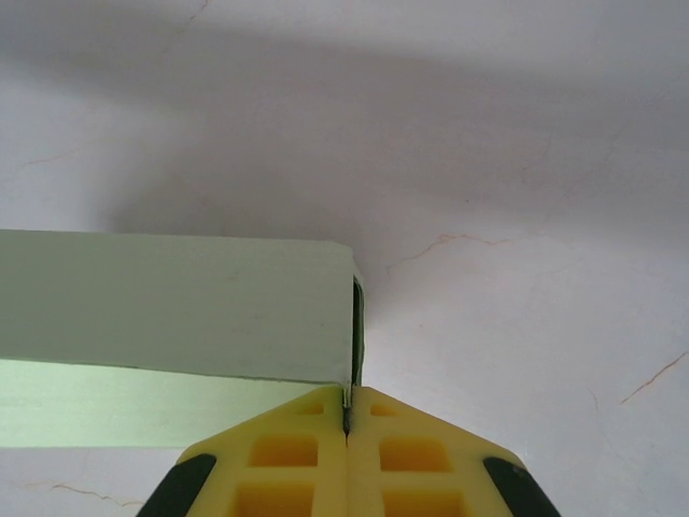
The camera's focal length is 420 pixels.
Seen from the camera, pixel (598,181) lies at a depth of 17.5 centimetres.
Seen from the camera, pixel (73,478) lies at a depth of 24.9 centimetres.
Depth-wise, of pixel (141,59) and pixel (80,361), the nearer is pixel (80,361).
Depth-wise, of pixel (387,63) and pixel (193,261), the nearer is pixel (193,261).
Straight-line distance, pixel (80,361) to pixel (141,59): 18.5 centimetres.
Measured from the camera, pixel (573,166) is 17.6 centimetres away.
